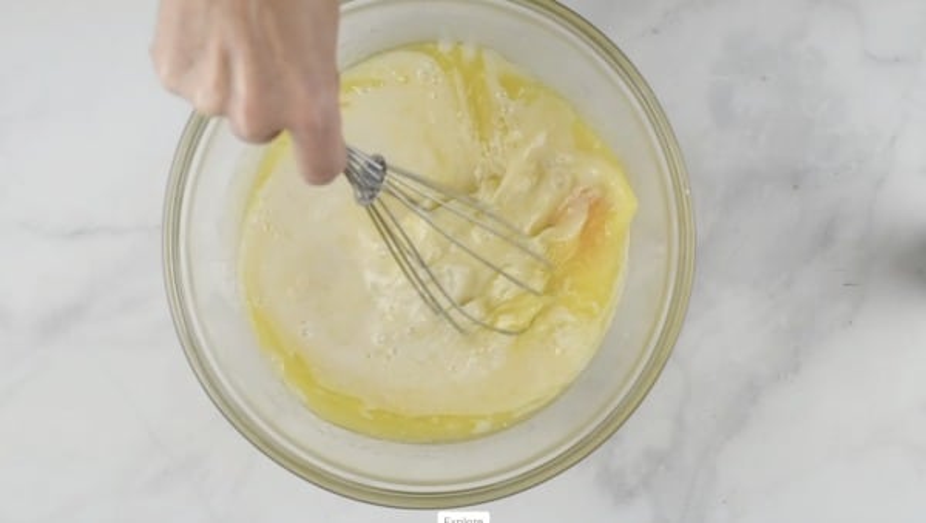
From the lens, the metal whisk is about 80.2 centimetres away.
